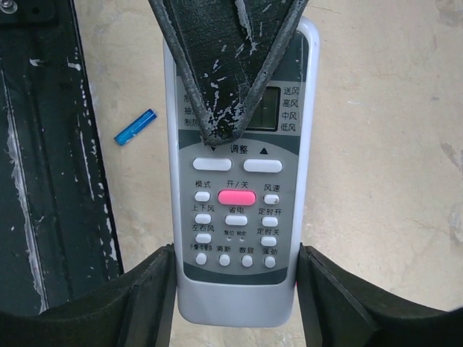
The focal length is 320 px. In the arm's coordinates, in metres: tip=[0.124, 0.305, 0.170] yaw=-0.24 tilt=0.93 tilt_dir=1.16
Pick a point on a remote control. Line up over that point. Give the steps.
Remote control: at (238, 201)
Where the gripper would land: (238, 240)
Error right in the picture: about -0.008 m
Error up in the picture: about 0.016 m
Picture right, in the arm's axes = (cos(yaw), sin(yaw)) = (cos(-0.24), sin(-0.24)) = (0.971, -0.238)
Picture up, in the arm's axes = (-sin(yaw), cos(yaw)) = (0.238, 0.971)
Move = error right * picture right + error up * picture up = -0.008 * (0.971, -0.238) + 0.016 * (0.238, 0.971) = (-0.004, 0.017) m
Goal = tip + move = (0.124, 0.305) + (-0.004, 0.017) = (0.120, 0.322) m
Length of the move = sqrt((-0.004)^2 + 0.017^2) = 0.017 m
Lined up before moving (within 0.02 m)? 0.017 < 0.02, so yes
